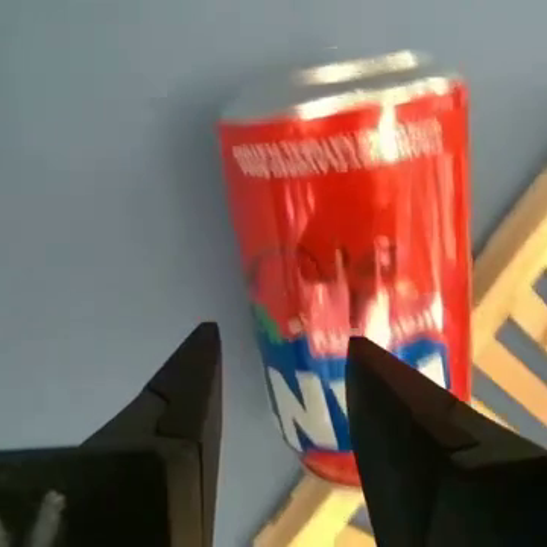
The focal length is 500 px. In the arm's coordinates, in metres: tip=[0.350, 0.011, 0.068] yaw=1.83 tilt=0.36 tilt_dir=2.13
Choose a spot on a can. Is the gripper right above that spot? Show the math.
Can: pixel (353, 289)
Where the gripper would land: (206, 281)
Gap right in the picture ≈ 0.023 m
Gap up in the picture ≈ 0.010 m
Picture right, in the arm's axes = (cos(yaw), sin(yaw)) = (cos(1.83), sin(1.83)) = (-0.256, 0.967)
Picture up, in the arm's axes = (-sin(yaw), cos(yaw)) = (-0.967, -0.256)
Move = gap right × picture right + gap up × picture up = 0.023 × (-0.256, 0.967) + 0.010 × (-0.967, -0.256) = (-0.016, 0.020) m
Goal = tip + move = (0.350, 0.011) + (-0.016, 0.020) = (0.334, 0.031) m
Length of the move = √((-0.016)² + 0.020²) = 0.026 m
Lined up (within 0.02 m)? 0.026 ≥ 0.02, so no
